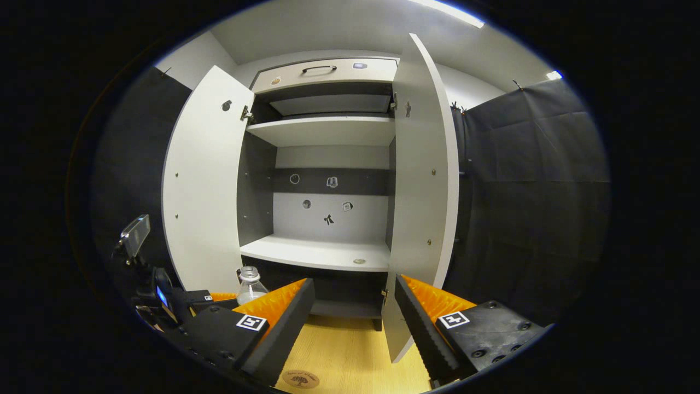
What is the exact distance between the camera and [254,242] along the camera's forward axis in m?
0.549

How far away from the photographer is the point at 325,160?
68.1 centimetres

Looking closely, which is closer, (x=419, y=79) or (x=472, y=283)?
(x=419, y=79)

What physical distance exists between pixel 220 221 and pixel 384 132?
572 mm

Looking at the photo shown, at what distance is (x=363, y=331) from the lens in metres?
0.470

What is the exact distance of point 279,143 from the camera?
0.620m

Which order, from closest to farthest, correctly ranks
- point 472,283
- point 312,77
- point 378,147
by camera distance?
point 312,77 < point 378,147 < point 472,283

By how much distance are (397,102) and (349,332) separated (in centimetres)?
84.0

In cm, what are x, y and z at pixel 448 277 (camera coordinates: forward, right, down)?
(92.6, 64.0, 57.2)

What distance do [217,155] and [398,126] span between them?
47.2cm

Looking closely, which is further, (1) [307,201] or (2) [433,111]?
(1) [307,201]

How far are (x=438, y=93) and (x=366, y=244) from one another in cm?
58.4

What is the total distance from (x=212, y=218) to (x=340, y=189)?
47.3 centimetres

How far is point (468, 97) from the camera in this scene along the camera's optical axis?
1.110 meters

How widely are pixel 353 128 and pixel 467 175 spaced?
86.5 centimetres

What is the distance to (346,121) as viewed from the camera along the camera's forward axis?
0.442 m

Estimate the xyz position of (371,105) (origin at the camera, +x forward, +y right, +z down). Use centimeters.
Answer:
(59.5, 7.9, -42.7)

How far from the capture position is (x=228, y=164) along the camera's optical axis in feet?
1.292

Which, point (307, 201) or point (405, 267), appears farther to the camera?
point (307, 201)

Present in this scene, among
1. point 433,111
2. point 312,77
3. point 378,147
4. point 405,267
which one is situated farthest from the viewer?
point 378,147

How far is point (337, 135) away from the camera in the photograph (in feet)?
1.818

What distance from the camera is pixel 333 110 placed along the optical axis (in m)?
0.645

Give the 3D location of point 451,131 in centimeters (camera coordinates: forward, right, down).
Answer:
(16.3, 11.6, -9.2)
